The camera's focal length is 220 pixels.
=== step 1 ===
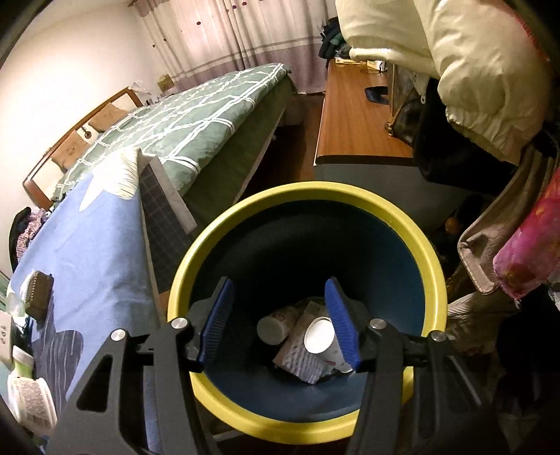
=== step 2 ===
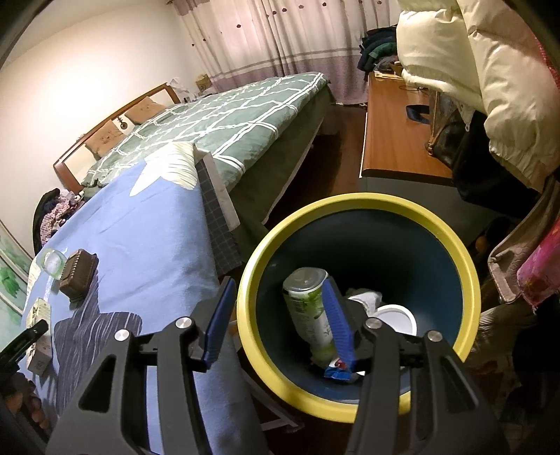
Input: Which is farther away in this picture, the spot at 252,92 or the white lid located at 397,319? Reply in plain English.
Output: My answer is the spot at 252,92.
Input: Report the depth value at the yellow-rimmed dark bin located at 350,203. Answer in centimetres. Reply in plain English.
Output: Close to 24.4 cm.
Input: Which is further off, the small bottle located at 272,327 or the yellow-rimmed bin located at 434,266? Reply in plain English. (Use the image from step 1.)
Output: I think the small bottle.
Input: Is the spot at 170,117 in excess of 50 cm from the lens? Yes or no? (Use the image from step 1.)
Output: yes
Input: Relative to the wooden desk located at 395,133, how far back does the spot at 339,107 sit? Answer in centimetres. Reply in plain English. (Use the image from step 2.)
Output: Approximately 184.3 cm.
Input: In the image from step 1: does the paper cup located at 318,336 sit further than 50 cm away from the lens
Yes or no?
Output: no
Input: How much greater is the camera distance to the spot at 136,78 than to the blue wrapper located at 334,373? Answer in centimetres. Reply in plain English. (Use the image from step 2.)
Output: By about 160.3 cm.
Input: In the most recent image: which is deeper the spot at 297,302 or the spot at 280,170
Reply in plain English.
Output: I think the spot at 280,170.
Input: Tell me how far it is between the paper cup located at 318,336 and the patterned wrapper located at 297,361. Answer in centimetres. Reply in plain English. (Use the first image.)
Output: They're about 5.9 cm apart.
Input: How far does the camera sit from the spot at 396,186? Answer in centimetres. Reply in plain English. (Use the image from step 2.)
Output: 46.5 cm.
